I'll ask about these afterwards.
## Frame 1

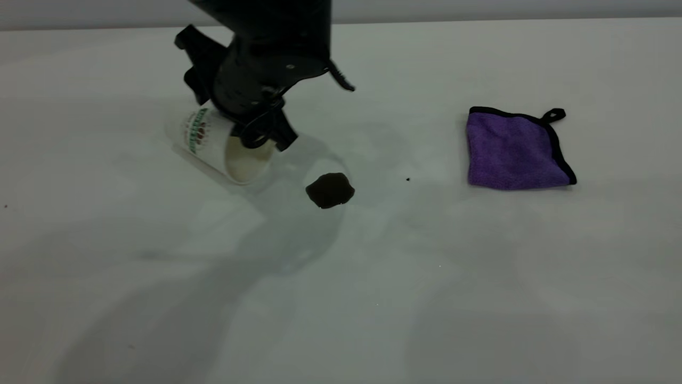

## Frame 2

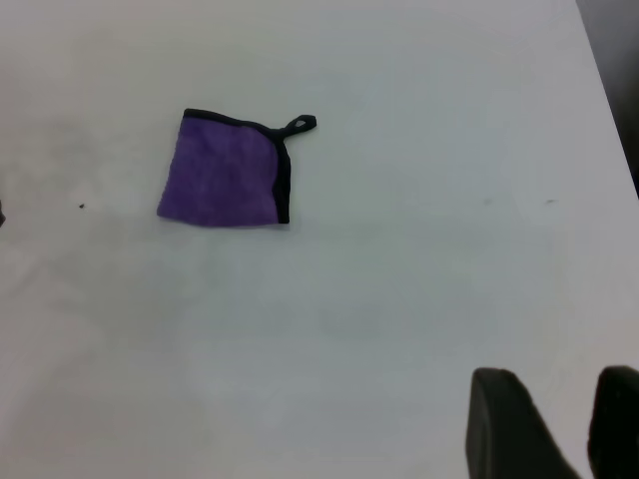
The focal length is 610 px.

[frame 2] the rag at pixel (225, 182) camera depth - 561 millimeters
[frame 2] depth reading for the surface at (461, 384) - 481 millimeters
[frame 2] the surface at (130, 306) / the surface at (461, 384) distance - 277 millimeters
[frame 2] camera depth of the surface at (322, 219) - 555 millimeters
